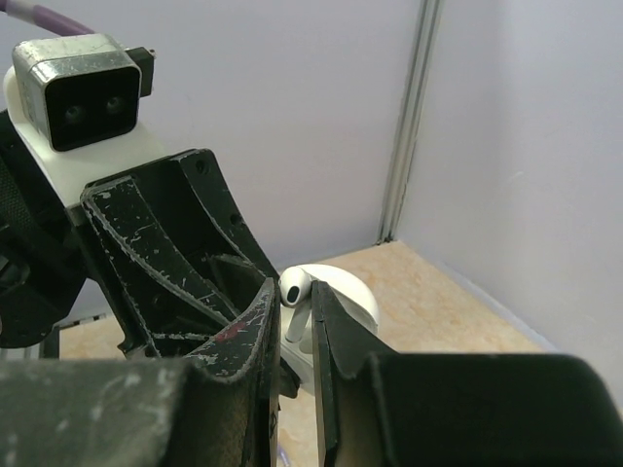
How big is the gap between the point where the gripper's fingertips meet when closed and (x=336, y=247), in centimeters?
76.8

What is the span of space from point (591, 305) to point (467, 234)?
245 mm

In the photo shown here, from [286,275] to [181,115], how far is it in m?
0.544

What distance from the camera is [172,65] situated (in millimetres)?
563

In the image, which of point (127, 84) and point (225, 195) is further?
point (225, 195)

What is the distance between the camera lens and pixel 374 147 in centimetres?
82.3

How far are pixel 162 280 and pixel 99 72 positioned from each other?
8.9 centimetres

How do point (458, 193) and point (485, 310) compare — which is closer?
point (485, 310)

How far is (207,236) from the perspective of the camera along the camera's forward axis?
0.648 ft

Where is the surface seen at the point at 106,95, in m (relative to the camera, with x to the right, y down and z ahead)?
(-0.089, -0.061, 0.164)

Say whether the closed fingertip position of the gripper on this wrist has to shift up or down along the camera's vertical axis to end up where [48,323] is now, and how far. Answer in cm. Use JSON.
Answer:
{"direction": "down", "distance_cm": 3.8}

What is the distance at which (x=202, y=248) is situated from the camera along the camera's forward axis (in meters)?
0.206

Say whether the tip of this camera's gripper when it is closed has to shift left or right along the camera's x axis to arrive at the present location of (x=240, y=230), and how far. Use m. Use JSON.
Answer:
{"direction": "left", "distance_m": 0.032}

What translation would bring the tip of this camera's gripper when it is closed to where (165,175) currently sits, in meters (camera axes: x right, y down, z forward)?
(-0.069, -0.051, 0.040)

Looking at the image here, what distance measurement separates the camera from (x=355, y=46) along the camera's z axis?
2.260 feet

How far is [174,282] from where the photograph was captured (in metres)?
0.163

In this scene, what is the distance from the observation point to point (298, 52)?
0.644 metres

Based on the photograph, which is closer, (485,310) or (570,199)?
(570,199)

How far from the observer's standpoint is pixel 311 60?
2.175 feet

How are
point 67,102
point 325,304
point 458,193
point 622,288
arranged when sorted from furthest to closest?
point 458,193
point 622,288
point 67,102
point 325,304

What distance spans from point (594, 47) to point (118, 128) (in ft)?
1.995

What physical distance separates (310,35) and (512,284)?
56.8 cm

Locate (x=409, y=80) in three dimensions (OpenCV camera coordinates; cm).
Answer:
(20.0, -31.9, 77.5)

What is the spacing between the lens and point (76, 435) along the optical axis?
0.030 meters

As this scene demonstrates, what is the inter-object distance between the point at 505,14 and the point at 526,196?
11.56 inches

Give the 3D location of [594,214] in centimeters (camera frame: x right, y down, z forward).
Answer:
(41.3, -3.2, 55.0)

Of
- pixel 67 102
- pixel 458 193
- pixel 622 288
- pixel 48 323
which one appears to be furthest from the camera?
pixel 458 193
